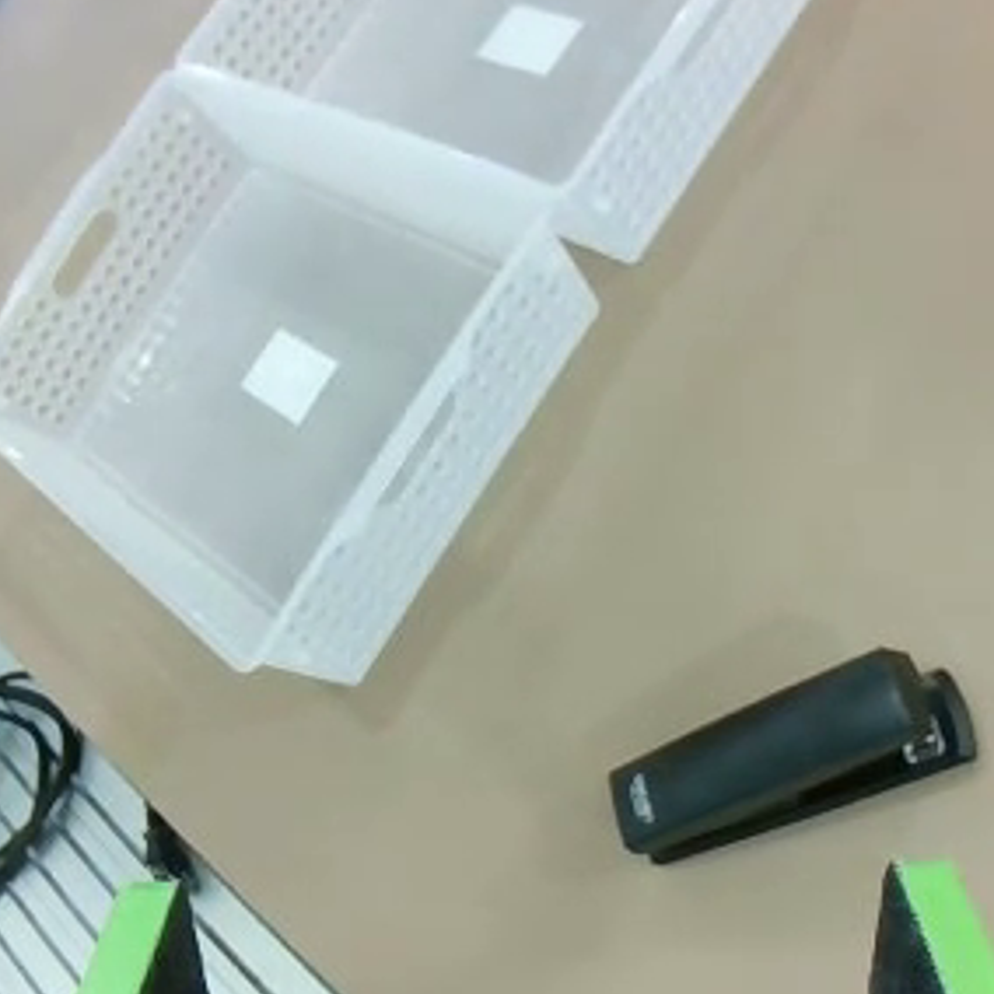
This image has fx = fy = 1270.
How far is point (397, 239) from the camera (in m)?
0.602
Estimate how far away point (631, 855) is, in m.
0.447
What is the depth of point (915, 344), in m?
0.459
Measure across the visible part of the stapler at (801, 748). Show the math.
Real size ≈ 12.1 cm
Edges: (616, 813), (960, 693)
Size in the image = √((960 - 616)² + (813 - 693)²) = 364 px
